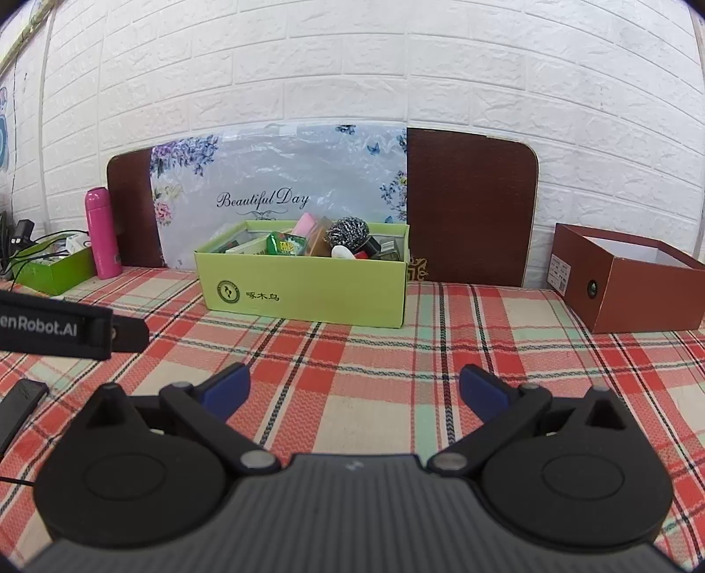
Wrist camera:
**Which is the more faraway one, the spot at 372,337 or the spot at 209,202?**
spot at 209,202

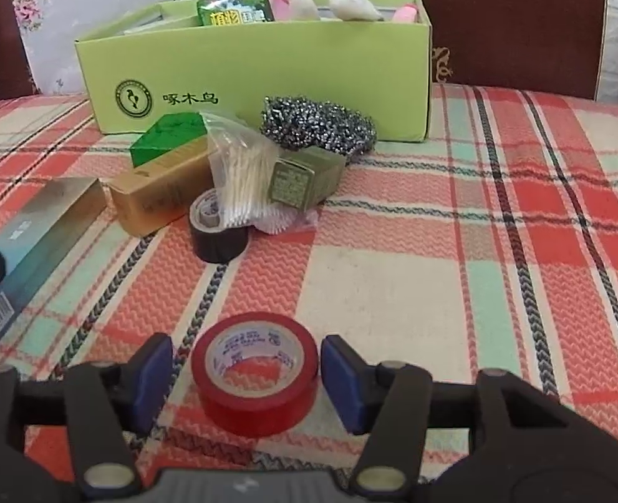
**Which is the more faraway one, the spot at 403,272 or the spot at 166,432?**
spot at 403,272

